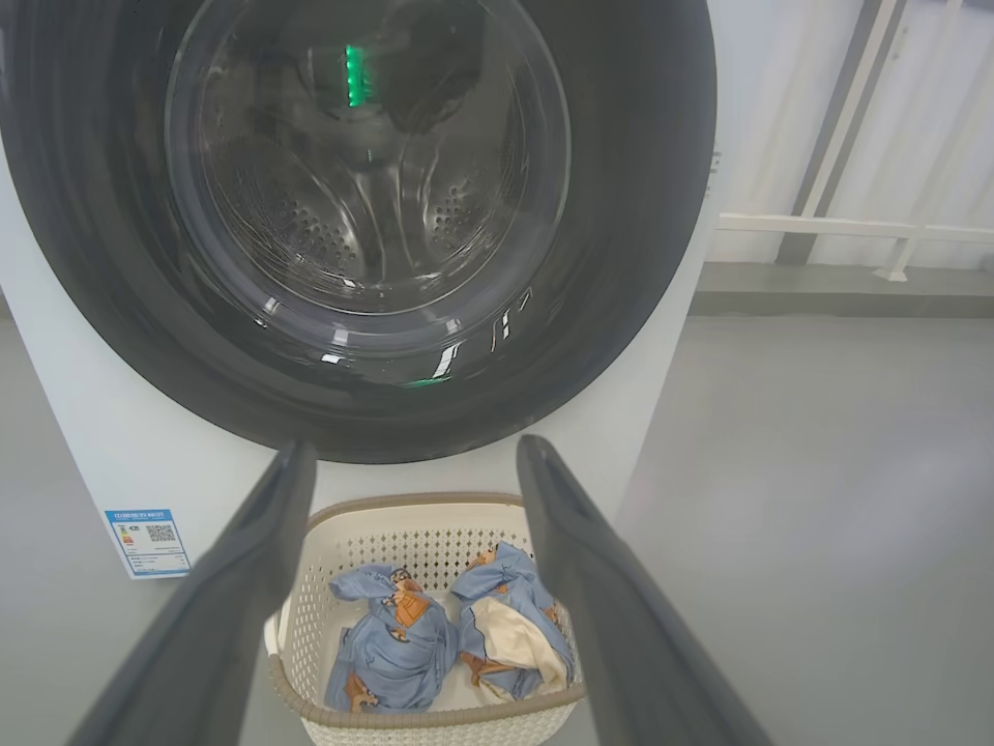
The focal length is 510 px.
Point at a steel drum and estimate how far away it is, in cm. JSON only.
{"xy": [348, 228], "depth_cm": 44.6}
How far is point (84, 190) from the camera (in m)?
0.341
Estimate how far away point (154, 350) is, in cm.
40.4
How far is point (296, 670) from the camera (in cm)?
44.6
